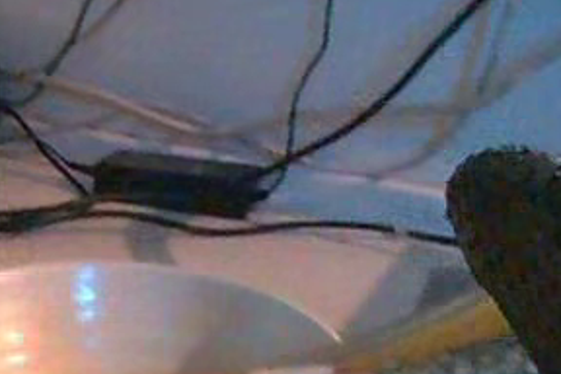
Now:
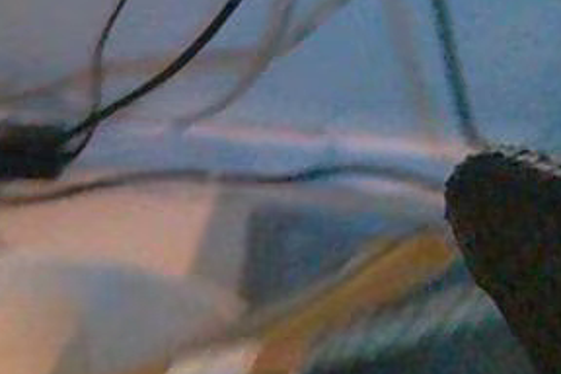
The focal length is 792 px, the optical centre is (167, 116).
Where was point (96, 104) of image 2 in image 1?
[288, 148]
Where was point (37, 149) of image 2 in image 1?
[228, 185]
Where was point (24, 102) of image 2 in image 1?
[224, 142]
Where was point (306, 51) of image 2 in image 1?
[508, 111]
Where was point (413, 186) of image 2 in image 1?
out of view
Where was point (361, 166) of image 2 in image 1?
out of view
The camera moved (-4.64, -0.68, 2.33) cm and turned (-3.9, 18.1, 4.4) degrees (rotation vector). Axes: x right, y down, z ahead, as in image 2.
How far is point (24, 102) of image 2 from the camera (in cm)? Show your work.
In image 1: (224, 142)
Lens distortion: small
Corrected for the turn = (224, 142) rotated by (3.9, -18.1, -4.4) degrees = (-30, 93)
Disparity in x = -30 - 24 = -54 px
Pixels from centre = -30 - 167 = -197 px
Depth = (focal length * move right - pixels from centre * move ahead) / disparity = (792 * (-4.64) - (-197) * 2.33) / (-54) = (-3674.88 - (-459.01)) / (-54) = -3215.87 / (-54) = 59.6 cm
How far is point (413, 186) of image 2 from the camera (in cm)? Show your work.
In image 1: out of view, so can't triangulate
Depth: about 57.3 cm
